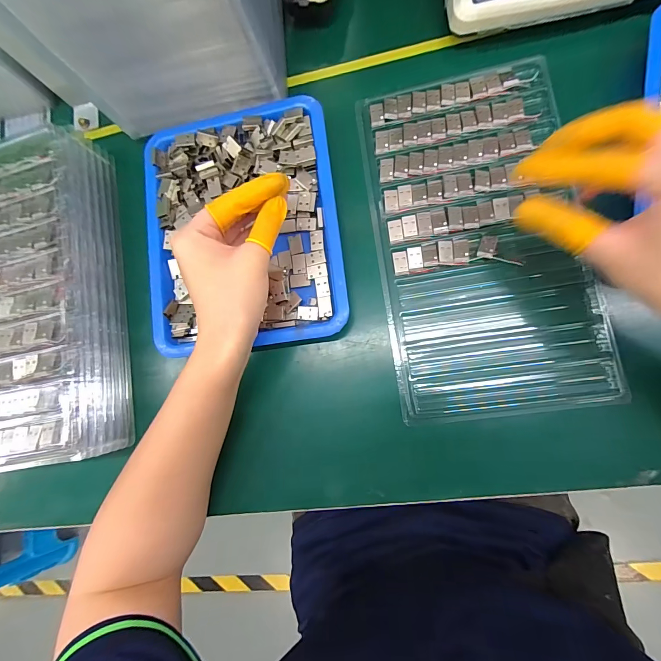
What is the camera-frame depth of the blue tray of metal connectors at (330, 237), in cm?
30.0
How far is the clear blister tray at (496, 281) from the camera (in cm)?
27.7
